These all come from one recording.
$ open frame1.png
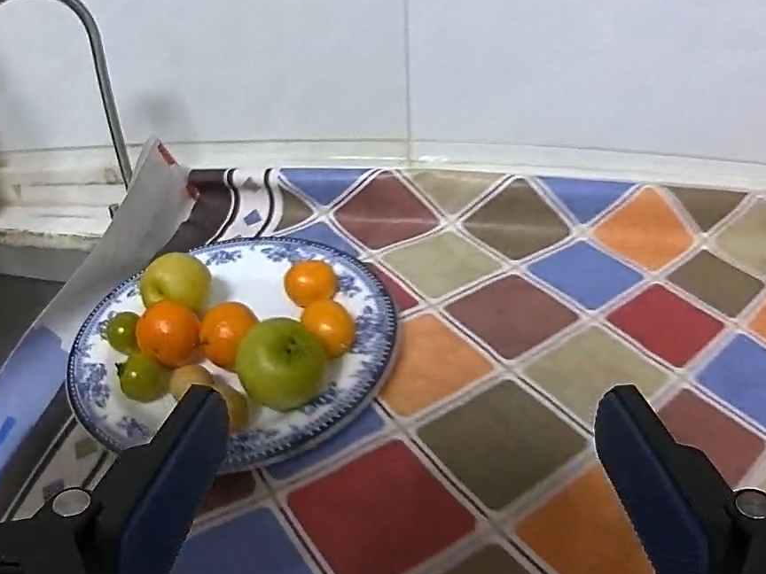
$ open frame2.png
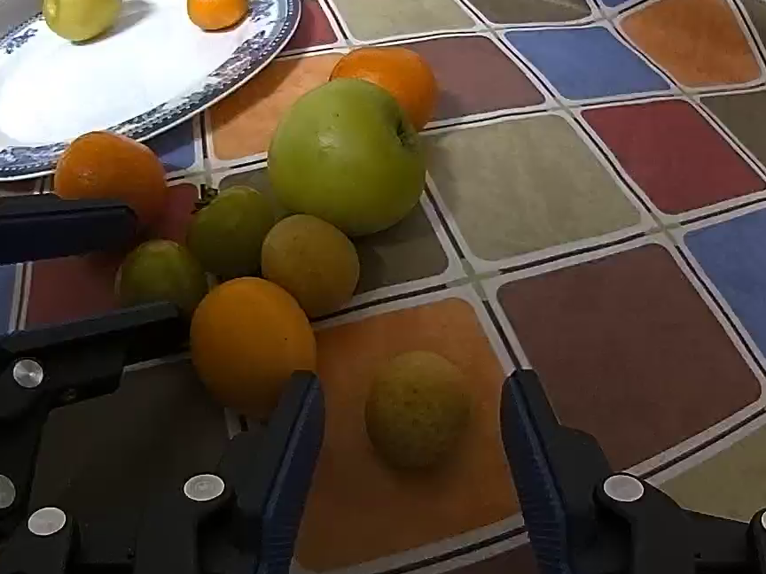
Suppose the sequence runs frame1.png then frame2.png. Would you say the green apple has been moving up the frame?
Yes

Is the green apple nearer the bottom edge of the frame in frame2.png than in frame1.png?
No

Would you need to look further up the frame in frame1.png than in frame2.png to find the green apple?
No

